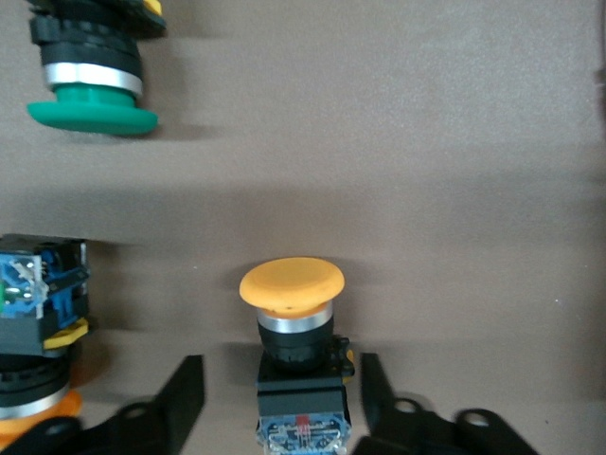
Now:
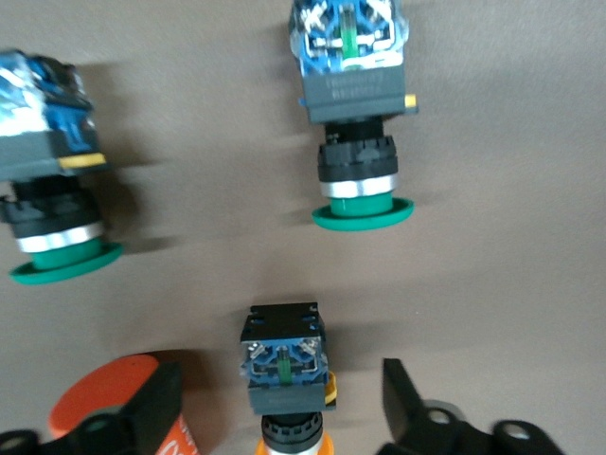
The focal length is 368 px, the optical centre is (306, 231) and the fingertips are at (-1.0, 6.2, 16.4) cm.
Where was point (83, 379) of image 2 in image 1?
out of view
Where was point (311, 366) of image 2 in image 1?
[27, 294]
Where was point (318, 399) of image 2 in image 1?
[34, 338]
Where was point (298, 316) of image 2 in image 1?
[42, 242]
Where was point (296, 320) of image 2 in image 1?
[34, 245]
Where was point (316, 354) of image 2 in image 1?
[34, 280]
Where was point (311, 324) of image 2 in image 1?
[48, 249]
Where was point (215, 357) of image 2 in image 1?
out of view
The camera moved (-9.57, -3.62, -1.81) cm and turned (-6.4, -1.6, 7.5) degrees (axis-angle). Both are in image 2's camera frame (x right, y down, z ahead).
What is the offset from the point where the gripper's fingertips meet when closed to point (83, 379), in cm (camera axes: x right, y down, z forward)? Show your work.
In image 1: out of view, so can't triangulate
Depth by eye ≈ 17.2 cm
Right of the camera = (x - centre x) * depth / focal length = (83 - 306) * 17.2 / 368 = -10.4 cm
Down from the camera = (y - centre y) * depth / focal length = (379 - 231) * 17.2 / 368 = 6.9 cm
Offset = (right, down, depth) - fingertips = (-10.4, 6.9, 17.2) - (-1.0, 6.2, 16.4) = (-9.4, 0.7, 0.8) cm
Between the fingers? no
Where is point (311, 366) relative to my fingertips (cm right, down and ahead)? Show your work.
In image 1: (27, 294)
Lens distortion: small
Without the rotation = (27, 294) rotated by (6.4, 1.6, -7.5) degrees = (55, 285)
Parallax in x = 55 - 311 = -256 px
Pixels from centre = 55 - 306 = -251 px
Depth = (focal length * move right - pixels from centre * move ahead) / parallax = (368 * (-9.57) - (-251) * (-1.81)) / (-256) = (-3521.76 - 454.31) / (-256) = -3976.07 / (-256) = 15.5 cm
Right of the camera = (x - centre x) * depth / focal length = (311 - 306) * 15.5 / 368 = 0.2 cm
Down from the camera = (y - centre y) * depth / focal length = (366 - 231) * 15.5 / 368 = 5.7 cm
Offset = (right, down, depth) - fingertips = (0.2, 5.7, 15.5) - (-1.0, 6.2, 16.4) = (1.2, -0.5, -0.9) cm
Between the fingers? yes
